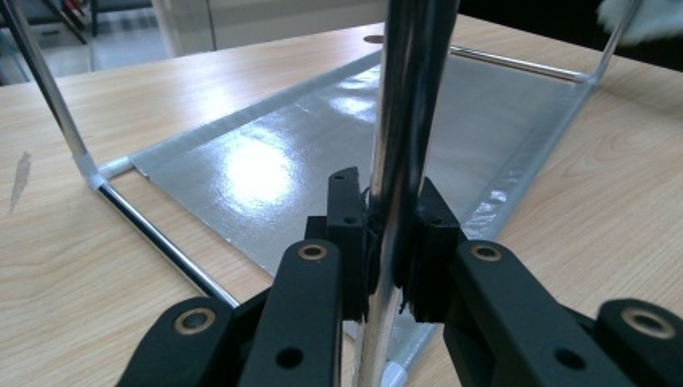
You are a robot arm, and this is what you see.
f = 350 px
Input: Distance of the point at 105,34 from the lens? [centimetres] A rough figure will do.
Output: 298 centimetres.
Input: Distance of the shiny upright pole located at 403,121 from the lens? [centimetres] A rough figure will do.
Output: 7 centimetres.
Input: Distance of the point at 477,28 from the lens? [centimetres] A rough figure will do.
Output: 63 centimetres.
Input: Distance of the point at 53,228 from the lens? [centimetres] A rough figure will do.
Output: 24 centimetres.
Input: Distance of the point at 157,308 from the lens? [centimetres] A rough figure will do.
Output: 19 centimetres.
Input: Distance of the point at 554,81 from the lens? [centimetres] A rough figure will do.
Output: 44 centimetres.
